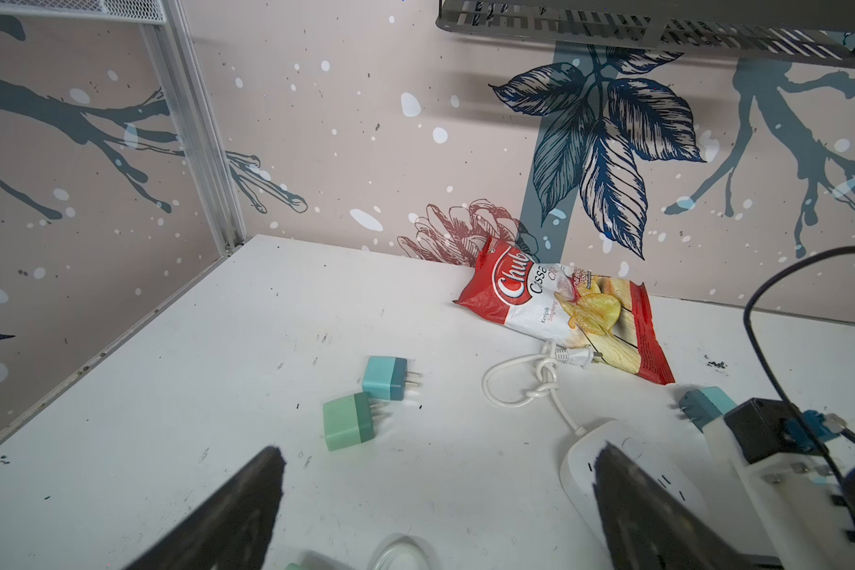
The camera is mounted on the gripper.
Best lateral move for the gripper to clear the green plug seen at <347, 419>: right.
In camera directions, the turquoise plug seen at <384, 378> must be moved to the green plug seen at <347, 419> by 3.0 cm left, 2.6 cm down and 4.0 cm back.
